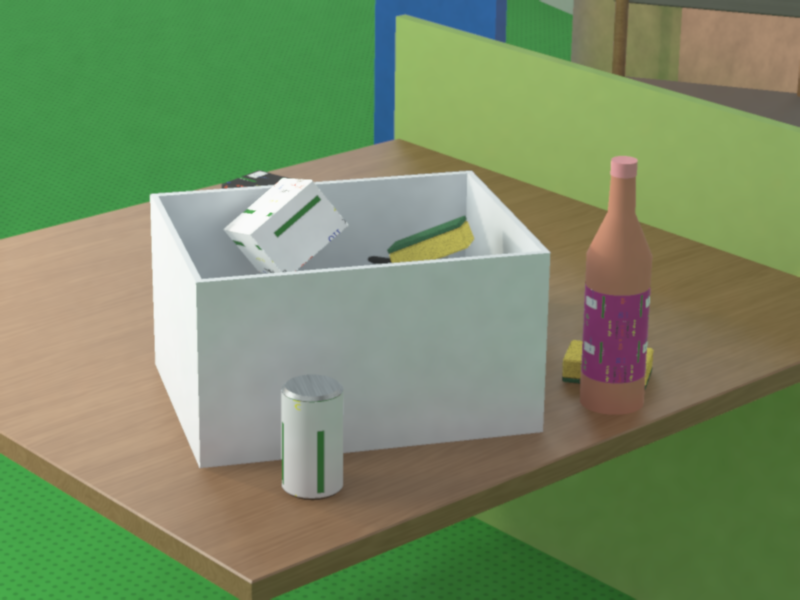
what depth is the box @ x=286, y=226 at
Use centimeters.
247 cm
How far does the camera sit from the bottle @ x=616, y=302? Use centimeters.
251 cm
Distance of the bottle @ x=616, y=302 relative to the spot at pixel x=384, y=404? Use centimeters.
30 cm
